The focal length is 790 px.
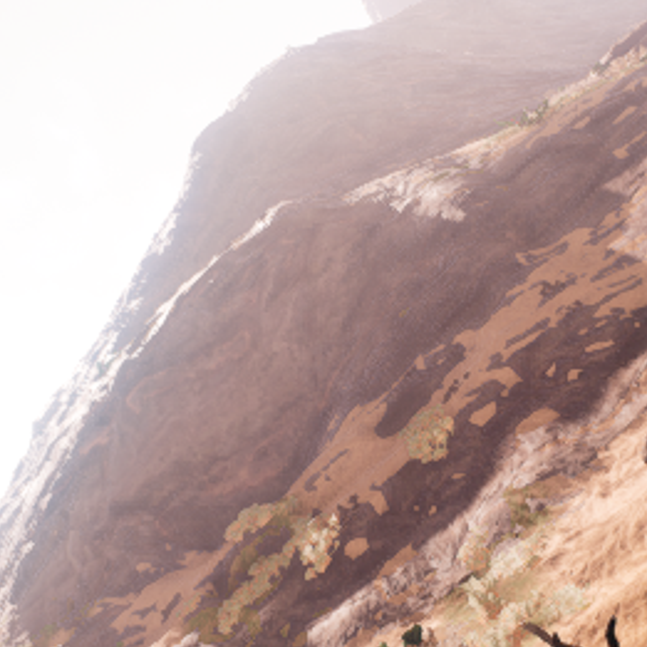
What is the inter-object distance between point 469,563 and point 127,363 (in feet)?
58.5

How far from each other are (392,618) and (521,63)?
37.8 m

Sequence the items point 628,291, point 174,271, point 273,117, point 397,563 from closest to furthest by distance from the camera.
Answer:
point 397,563
point 628,291
point 174,271
point 273,117

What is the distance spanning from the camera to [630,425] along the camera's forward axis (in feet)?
34.5

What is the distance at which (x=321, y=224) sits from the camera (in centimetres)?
2389

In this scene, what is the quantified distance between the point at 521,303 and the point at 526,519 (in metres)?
5.73

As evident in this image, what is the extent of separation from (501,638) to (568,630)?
39.5 inches

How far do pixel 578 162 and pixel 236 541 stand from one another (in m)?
11.2

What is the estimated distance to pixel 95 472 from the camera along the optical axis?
77.7 feet

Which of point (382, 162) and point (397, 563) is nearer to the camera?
point (397, 563)

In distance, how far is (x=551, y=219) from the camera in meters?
17.4

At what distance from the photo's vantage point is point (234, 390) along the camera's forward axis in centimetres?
2285

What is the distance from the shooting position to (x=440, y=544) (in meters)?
11.6

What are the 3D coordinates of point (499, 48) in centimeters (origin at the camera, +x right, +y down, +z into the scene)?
(1127, -1740, 5108)

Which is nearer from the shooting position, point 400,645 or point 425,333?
point 400,645

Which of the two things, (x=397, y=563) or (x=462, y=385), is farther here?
(x=462, y=385)

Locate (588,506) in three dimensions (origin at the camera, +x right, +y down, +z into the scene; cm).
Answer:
(337, 234, 984)

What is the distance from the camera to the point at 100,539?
70.7ft

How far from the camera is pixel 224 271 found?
83.5 ft

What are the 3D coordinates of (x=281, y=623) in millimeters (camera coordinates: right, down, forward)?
(-695, 5056, 13111)

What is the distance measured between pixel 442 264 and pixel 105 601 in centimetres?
1161

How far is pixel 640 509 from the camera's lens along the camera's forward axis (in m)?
8.74

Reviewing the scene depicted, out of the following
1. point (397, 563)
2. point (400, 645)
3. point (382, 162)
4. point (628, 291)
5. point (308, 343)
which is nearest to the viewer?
point (400, 645)
